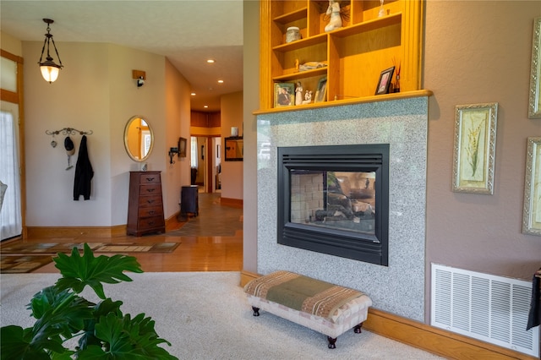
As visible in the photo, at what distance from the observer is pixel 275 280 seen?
106 inches

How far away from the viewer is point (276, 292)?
252 cm

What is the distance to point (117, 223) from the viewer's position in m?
5.71

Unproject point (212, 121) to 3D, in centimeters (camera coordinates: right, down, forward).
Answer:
(-205, -208, 1246)

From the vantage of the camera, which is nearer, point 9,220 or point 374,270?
point 374,270

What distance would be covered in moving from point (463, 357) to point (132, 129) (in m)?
5.41

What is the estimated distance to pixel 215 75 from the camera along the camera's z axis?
7.54 meters

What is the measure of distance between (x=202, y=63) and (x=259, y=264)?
4725 mm

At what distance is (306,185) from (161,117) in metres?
4.19

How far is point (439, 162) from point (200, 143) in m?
12.6

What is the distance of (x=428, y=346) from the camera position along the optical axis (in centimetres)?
223

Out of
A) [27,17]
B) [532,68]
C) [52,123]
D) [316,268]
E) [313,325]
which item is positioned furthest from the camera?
[52,123]

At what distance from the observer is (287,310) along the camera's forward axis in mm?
2461

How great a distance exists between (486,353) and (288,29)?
2693 mm

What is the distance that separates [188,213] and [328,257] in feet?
17.1

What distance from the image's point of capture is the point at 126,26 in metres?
4.77

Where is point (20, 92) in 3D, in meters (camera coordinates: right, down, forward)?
(-3.81, -1.33, 5.38)

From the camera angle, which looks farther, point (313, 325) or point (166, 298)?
point (166, 298)

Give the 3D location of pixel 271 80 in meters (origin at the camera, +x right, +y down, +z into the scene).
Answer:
(0.01, -0.86, 3.06)

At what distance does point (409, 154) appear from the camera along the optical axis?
2285mm

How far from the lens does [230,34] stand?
5109mm

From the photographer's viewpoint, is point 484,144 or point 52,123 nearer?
point 484,144

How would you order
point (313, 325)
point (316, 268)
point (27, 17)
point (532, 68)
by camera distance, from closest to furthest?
point (532, 68) < point (313, 325) < point (316, 268) < point (27, 17)
